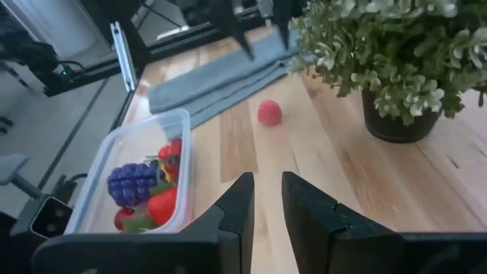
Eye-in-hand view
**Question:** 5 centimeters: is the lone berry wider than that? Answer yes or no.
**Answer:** No

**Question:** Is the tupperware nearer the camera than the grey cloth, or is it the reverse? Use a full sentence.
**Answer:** The nearer to the camera, of the tupperware and the grey cloth, is the tupperware.

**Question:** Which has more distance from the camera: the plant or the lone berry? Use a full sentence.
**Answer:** Between the lone berry and the plant, the object deeper in the scene is the lone berry.

